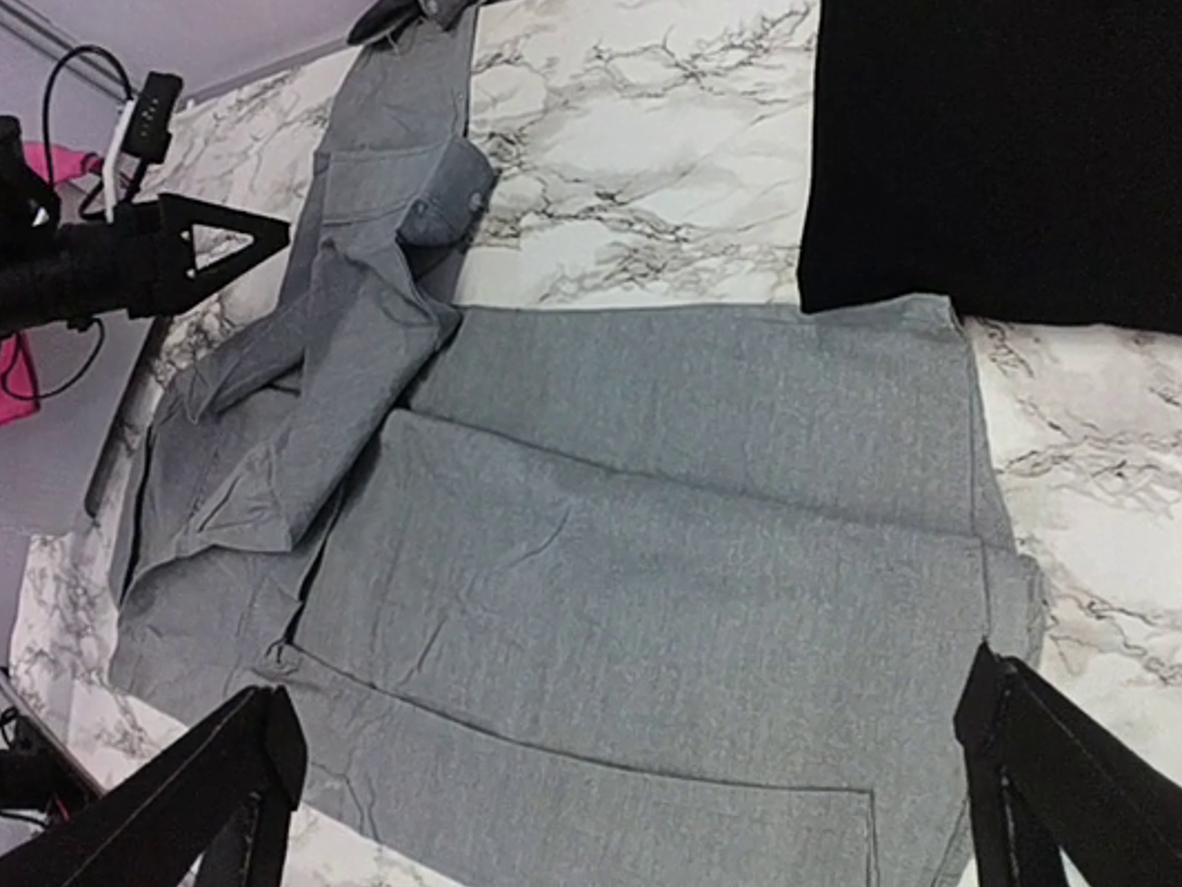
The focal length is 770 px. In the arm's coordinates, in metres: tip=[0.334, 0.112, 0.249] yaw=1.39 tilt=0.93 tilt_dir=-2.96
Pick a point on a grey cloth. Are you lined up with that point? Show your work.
Grey cloth: pixel (629, 610)
Going straight down, the gripper lands at: (856, 670)
Gap right in the picture: about -0.107 m
Gap up in the picture: about 0.033 m
Picture right, in the arm's axes = (cos(yaw), sin(yaw)) = (cos(1.39), sin(1.39)) = (0.180, 0.984)
Picture up, in the arm's axes = (-sin(yaw), cos(yaw)) = (-0.984, 0.180)
Move = gap right * picture right + gap up * picture up = -0.107 * (0.180, 0.984) + 0.033 * (-0.984, 0.180) = (-0.052, -0.099) m
Goal = tip + move = (0.334, 0.112) + (-0.052, -0.099) = (0.282, 0.013) m
Distance to move = sqrt((-0.052)^2 + (-0.099)^2) = 0.112 m
Lined up (within 0.02 m)? 0.112 >= 0.02, so no
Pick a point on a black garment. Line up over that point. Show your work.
Black garment: pixel (1054, 143)
Going straight down, the gripper lands at: (856, 670)
Gap right in the picture: about 0.125 m
Gap up in the picture: about 0.213 m
Picture right, in the arm's axes = (cos(yaw), sin(yaw)) = (cos(1.39), sin(1.39)) = (0.180, 0.984)
Picture up, in the arm's axes = (-sin(yaw), cos(yaw)) = (-0.984, 0.180)
Move = gap right * picture right + gap up * picture up = 0.125 * (0.180, 0.984) + 0.213 * (-0.984, 0.180) = (-0.187, 0.161) m
Goal = tip + move = (0.334, 0.112) + (-0.187, 0.161) = (0.147, 0.273) m
Distance to move = sqrt((-0.187)^2 + 0.161^2) = 0.247 m
Lined up already (within 0.02 m)? 0.247 >= 0.02, so no
